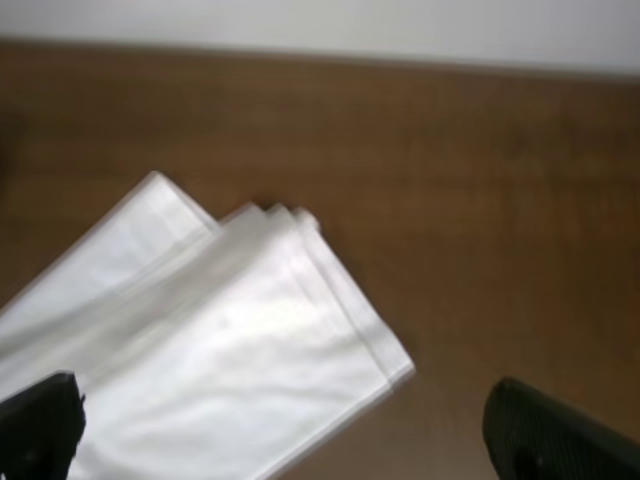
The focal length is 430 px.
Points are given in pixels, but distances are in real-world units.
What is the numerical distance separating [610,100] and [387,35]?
0.203 m

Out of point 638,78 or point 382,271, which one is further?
point 638,78

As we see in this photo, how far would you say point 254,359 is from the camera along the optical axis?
28.4cm

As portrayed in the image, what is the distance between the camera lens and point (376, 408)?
29.1cm

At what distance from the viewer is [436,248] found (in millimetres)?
329

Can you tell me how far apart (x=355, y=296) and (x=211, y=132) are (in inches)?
6.61

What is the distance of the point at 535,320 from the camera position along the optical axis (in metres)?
0.323

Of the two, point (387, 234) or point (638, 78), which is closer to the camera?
point (387, 234)

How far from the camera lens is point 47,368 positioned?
0.254 meters

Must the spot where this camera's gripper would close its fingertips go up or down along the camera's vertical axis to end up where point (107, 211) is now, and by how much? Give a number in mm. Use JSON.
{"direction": "up", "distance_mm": 56}

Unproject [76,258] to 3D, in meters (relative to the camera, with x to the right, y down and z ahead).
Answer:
(-0.172, 0.013, 0.291)

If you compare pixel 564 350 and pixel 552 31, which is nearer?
pixel 564 350

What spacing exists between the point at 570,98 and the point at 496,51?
7.7cm

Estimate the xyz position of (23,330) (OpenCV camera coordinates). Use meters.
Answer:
(-0.200, 0.061, 0.274)

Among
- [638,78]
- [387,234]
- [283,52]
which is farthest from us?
[638,78]

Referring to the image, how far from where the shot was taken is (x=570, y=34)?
35.1cm

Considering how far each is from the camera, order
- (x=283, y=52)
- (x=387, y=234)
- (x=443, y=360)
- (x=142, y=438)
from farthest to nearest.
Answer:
(x=283, y=52) > (x=387, y=234) > (x=443, y=360) > (x=142, y=438)

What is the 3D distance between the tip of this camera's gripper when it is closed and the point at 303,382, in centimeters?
20.1

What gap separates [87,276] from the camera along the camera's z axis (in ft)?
0.948

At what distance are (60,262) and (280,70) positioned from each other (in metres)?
0.228

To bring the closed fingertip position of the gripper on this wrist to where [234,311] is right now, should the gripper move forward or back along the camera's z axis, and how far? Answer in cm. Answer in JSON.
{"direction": "forward", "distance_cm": 18.9}

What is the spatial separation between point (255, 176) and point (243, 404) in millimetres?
163

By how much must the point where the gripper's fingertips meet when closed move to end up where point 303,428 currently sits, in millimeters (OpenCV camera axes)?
(-3, 88, 186)

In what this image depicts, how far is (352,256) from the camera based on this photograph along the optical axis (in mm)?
319

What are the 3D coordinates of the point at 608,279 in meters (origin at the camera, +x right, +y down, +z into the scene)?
(0.214, 0.029, 0.340)

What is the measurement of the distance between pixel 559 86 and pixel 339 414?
328 millimetres

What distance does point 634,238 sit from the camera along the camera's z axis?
0.353m
